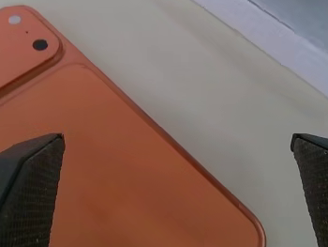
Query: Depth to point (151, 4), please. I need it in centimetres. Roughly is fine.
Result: 21 cm.
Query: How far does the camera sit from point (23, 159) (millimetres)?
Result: 77 mm.
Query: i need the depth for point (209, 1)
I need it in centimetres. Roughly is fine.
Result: 21 cm.
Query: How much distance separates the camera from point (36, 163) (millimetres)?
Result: 81 mm.
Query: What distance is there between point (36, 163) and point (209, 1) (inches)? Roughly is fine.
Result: 7 in.
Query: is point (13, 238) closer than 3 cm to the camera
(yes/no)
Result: No.
